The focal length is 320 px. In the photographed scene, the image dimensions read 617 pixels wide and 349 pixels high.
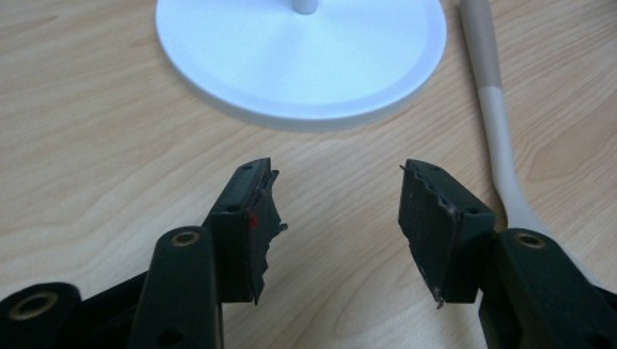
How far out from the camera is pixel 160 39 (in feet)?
0.681

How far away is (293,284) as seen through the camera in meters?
0.157

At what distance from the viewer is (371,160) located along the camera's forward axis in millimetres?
192

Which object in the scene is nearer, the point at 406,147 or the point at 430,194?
the point at 430,194

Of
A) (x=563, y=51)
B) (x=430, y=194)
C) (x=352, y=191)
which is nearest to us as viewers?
(x=430, y=194)

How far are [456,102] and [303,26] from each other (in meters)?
0.120

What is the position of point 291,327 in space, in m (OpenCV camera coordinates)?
(-0.008, 0.072, 0.148)

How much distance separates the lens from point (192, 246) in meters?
0.069

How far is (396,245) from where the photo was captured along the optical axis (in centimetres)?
16.9

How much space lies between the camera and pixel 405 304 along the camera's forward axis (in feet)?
0.513

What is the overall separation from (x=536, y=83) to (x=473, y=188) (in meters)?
0.111

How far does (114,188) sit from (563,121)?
0.290 metres

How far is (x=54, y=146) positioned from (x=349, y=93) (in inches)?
7.00

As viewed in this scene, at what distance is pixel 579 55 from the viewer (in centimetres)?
24.8

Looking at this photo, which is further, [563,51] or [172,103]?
[563,51]

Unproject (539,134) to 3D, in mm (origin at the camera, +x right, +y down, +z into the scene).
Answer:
(154, -27, 209)

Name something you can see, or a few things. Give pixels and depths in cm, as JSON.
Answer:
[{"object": "handle", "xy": [494, 109], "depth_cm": 20.1}]

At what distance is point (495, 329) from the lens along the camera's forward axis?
66mm
